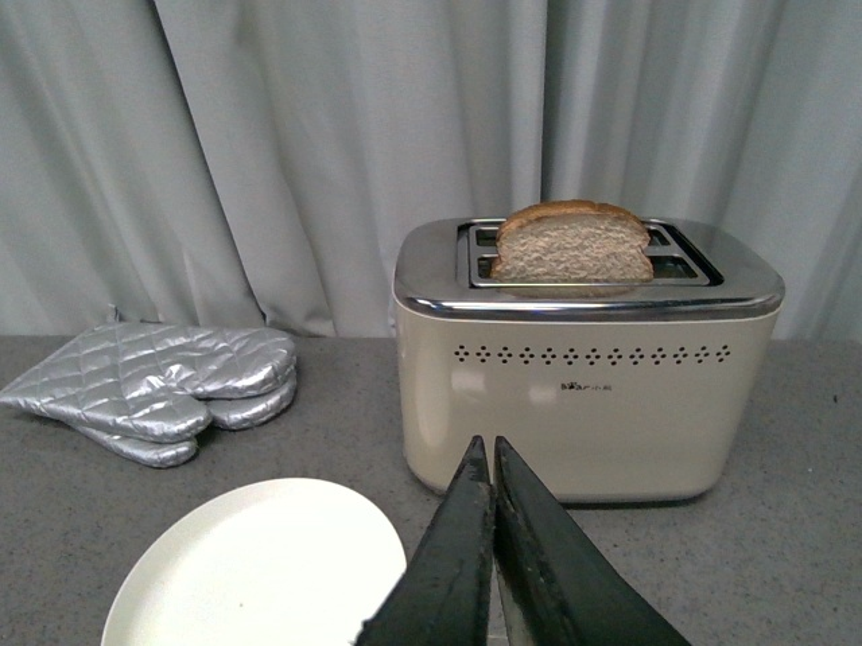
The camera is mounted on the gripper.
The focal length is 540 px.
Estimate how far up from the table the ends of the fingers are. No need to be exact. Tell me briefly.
The drop is 27 centimetres.
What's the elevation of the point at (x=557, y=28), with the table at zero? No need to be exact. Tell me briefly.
It's 32 centimetres up.
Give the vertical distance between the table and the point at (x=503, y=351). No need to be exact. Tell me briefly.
It's 15 centimetres up.
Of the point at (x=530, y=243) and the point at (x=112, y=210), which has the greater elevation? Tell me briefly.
The point at (x=530, y=243) is higher.
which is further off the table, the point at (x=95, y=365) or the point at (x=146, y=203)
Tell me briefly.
It's the point at (x=146, y=203).
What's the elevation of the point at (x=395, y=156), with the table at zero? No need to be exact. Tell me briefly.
It's 21 centimetres up.
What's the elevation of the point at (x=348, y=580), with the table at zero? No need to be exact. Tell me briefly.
It's 0 centimetres up.
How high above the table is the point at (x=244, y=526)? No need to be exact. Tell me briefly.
It's 0 centimetres up.
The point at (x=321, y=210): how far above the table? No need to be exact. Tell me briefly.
It's 14 centimetres up.
